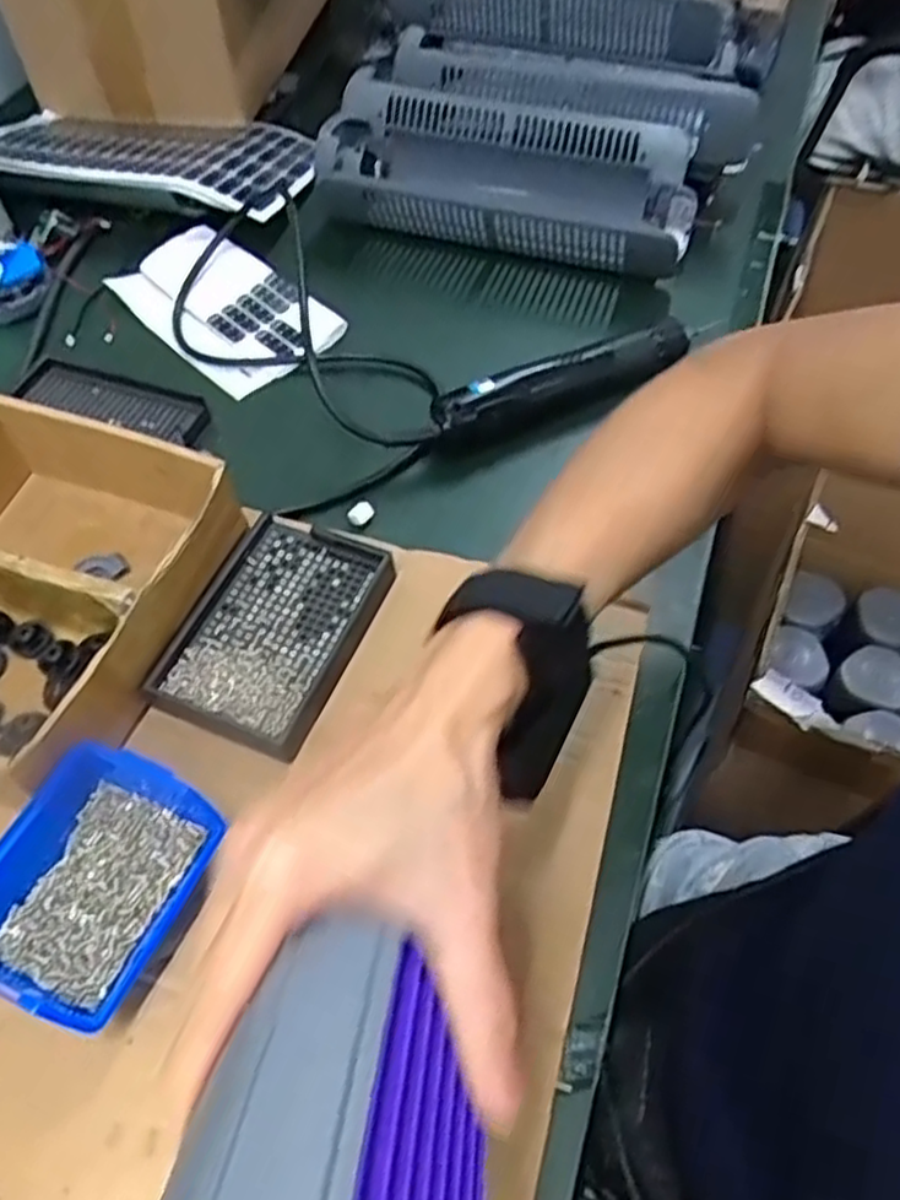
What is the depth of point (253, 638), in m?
0.485
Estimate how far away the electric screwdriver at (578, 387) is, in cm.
62.0
